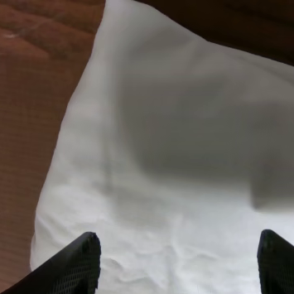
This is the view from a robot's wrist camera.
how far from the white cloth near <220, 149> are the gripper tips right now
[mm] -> about 57 mm
